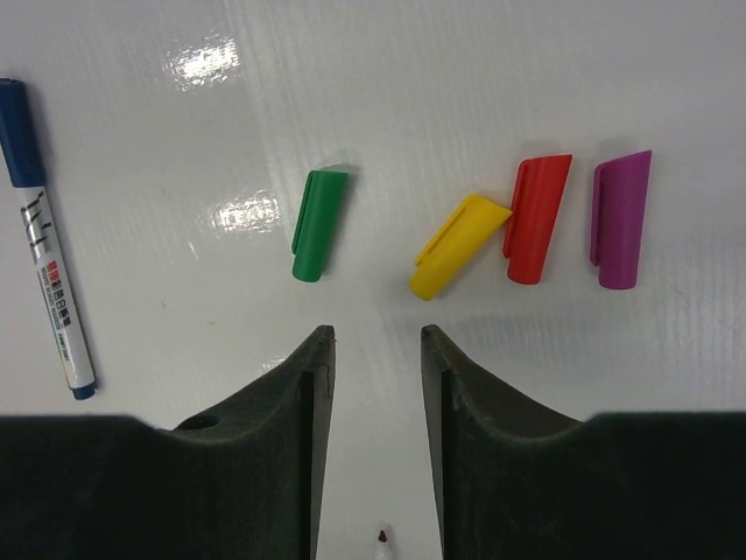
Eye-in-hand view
> If every pixel's y is replaced by the image height minus y, which side of the red cap @ (542,175) does the green cap @ (322,203) land on, right or left?
Left.
> After turning the printed photo 360 degrees, which side of the yellow cap @ (478,216) is the green cap @ (322,203) on, left or right?
Left.
> Which way should the camera pan to bring the red cap @ (542,175) to the centre of the view, left or right?
Right.
